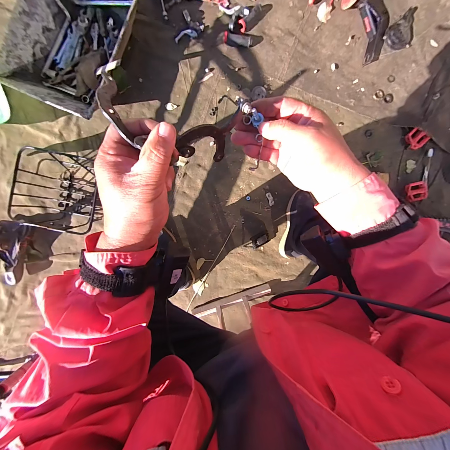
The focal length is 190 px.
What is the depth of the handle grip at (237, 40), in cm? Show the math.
Edges: (223, 37), (251, 43)
Real span ≈ 10.8 cm
Span in pixels = sqrt((251 - 223)^2 + (43 - 37)^2) = 29 px
Depth = focal length * real span / span in pixels = 190 * 10.8 / 29 = 70.8 cm
